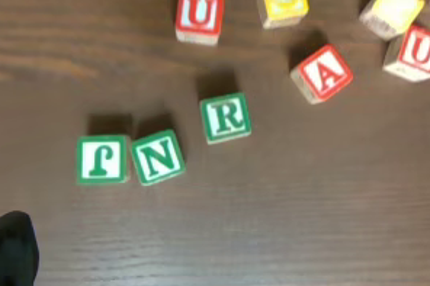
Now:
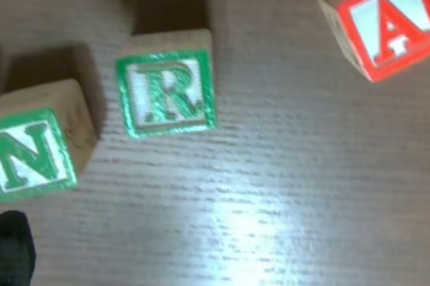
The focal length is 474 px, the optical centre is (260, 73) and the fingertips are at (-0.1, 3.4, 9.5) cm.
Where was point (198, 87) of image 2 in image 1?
[240, 113]
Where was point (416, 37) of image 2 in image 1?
[337, 77]
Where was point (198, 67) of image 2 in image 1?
[239, 103]
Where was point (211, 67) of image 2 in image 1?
[245, 101]
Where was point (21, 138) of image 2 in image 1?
[156, 148]
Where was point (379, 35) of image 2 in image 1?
[320, 78]
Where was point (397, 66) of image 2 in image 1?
[331, 92]
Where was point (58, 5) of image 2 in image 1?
[163, 93]
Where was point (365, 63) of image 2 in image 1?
[316, 93]
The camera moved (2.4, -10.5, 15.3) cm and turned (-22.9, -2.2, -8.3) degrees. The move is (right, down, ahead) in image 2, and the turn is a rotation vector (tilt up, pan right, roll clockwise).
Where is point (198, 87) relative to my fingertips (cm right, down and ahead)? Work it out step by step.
In image 1: (240, 113)
Lens distortion: small
Corrected for the turn = (240, 113) rotated by (22.9, 2.2, 8.3) degrees = (266, -83)
Disparity in y = -83 - 87 = -170 px
Pixels from centre = -83 - 73 = -156 px
Depth = (focal length · move down - pixels from centre · move ahead) / disparity = (474 · (-10.5) - (-156) · 15.3) / (-170) = (-4977 - (-2386.8)) / (-170) = -2590.2 / (-170) = 15.2 cm
Right of the camera = (x - centre x) · depth / focal length = (198 - 260) · 15.2 / 474 = -2.0 cm
Down from the camera = (y - centre y) · depth / focal length = (87 - 73) · 15.2 / 474 = 0.4 cm
From the fingertips = (right, down, depth) - fingertips = (-2.0, 0.4, 15.2) - (-0.1, 3.4, 9.5) = (-1.9, -3.0, 5.7) cm
Between the fingers? no
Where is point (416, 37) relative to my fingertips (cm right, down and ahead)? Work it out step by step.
In image 1: (337, 77)
Lens distortion: small
Corrected for the turn = (337, 77) rotated by (22.9, 2.2, 8.3) degrees = (376, -108)
Disparity in y = -108 - 37 = -145 px
Pixels from centre = -108 - 73 = -181 px
Depth = (focal length · move down - pixels from centre · move ahead) / disparity = (474 · (-10.5) - (-181) · 15.3) / (-145) = (-4977 - (-2769.3)) / (-145) = -2207.7 / (-145) = 15.2 cm
Right of the camera = (x - centre x) · depth / focal length = (416 - 260) · 15.2 / 474 = 5.0 cm
Down from the camera = (y - centre y) · depth / focal length = (37 - 73) · 15.2 / 474 = -1.2 cm
From the fingertips = (right, down, depth) - fingertips = (5.0, -1.2, 15.2) - (-0.1, 3.4, 9.5) = (5.1, -4.6, 5.7) cm
Between the fingers? no
